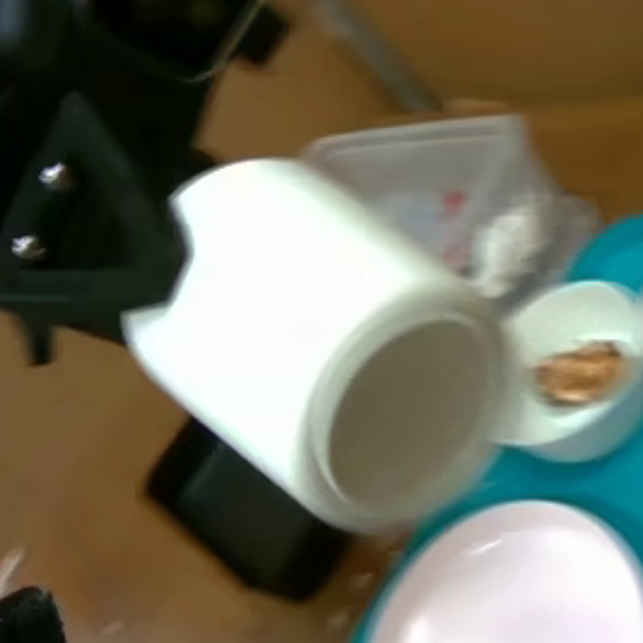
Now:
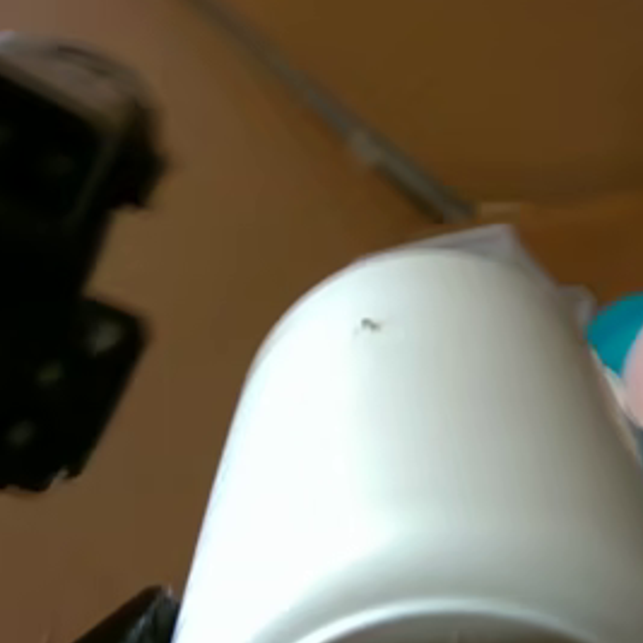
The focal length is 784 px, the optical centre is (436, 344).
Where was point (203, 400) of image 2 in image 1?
hidden
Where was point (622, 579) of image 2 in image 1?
moved
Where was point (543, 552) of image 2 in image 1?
moved
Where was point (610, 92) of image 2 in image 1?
out of view
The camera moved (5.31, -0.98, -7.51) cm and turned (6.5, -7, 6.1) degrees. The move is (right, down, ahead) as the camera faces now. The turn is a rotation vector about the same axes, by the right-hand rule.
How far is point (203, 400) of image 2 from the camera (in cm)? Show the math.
Match in image 1: hidden, so can't triangulate
Depth by eye ~ 100.1 cm
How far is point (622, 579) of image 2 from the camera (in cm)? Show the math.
Match in image 1: it moved, so can't triangulate
Depth by eye ~ 7.1 cm
